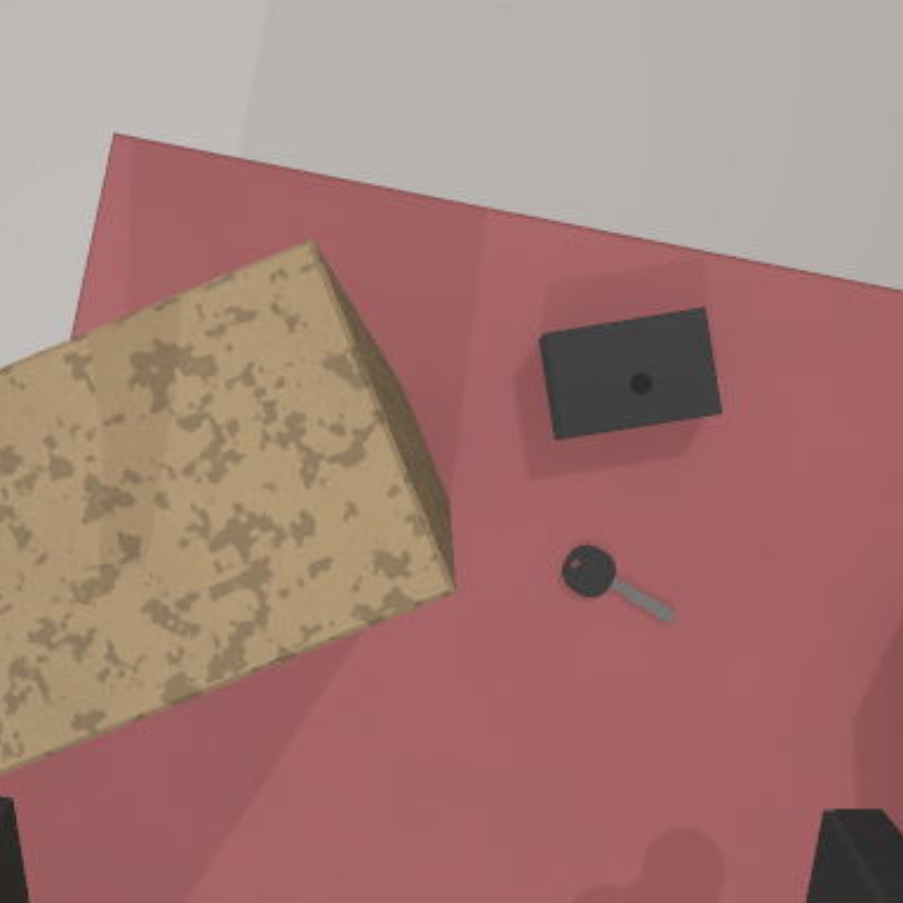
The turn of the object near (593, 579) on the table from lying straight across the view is 29°.
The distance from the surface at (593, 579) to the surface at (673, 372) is 9 centimeters.
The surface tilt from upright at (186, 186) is 90°.
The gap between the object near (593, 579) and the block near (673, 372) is 4 centimeters.
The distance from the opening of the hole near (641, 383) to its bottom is 1 centimeter.
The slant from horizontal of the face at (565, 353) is 0°.
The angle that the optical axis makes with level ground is 89°.
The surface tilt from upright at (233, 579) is 90°.
